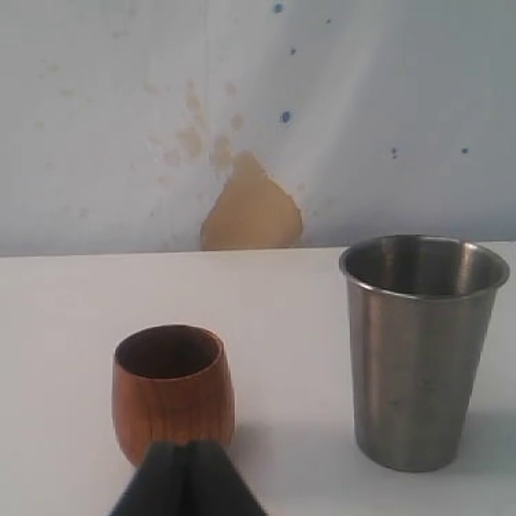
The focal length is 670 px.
Actual length of the steel tumbler, please. Spell it out.
fourteen centimetres
Give the depth of the brown wooden cup relative to the camera. Spell it out.
thirty-eight centimetres
How far would I have to move to get from the brown wooden cup located at x=172, y=391 to the steel tumbler located at x=419, y=350 in a straight line? Spell it out.
fourteen centimetres
